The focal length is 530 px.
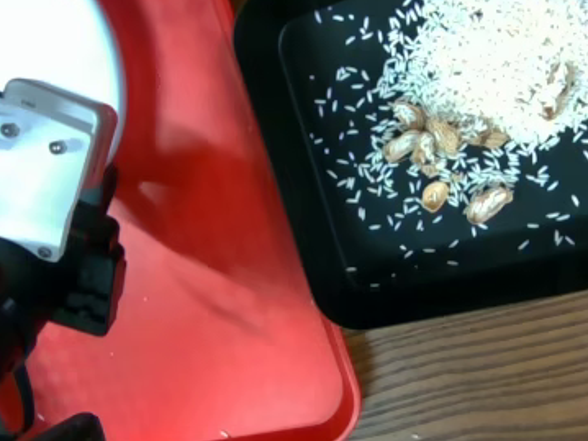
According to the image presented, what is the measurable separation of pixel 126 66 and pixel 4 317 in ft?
0.579

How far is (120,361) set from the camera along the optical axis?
0.408 metres

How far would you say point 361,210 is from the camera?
0.318 m

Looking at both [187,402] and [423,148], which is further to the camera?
[187,402]

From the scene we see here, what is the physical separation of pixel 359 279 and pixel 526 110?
0.454 ft

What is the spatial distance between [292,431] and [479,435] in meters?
0.129

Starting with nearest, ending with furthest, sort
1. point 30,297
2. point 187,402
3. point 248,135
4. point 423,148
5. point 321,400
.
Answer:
point 30,297, point 423,148, point 248,135, point 321,400, point 187,402

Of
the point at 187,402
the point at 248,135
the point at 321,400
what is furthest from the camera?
the point at 187,402

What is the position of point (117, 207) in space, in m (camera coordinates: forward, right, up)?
(0.376, -0.118, 0.008)

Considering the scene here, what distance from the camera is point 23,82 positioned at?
9.24 inches

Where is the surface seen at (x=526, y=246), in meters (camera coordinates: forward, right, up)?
(0.290, 0.133, -0.015)

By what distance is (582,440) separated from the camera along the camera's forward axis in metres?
0.304

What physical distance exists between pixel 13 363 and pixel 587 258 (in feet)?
0.946

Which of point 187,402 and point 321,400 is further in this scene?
point 187,402

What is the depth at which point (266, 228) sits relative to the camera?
34.3 centimetres

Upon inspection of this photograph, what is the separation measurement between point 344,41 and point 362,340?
0.182 metres

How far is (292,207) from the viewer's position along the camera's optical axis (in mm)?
304

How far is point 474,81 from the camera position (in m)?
0.276

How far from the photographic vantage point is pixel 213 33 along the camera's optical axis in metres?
0.325

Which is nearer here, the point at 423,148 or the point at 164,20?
the point at 423,148

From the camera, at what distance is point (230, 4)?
0.314 meters

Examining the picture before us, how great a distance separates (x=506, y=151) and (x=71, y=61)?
0.889 feet

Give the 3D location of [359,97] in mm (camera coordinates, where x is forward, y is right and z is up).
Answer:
(302, 38, 69)
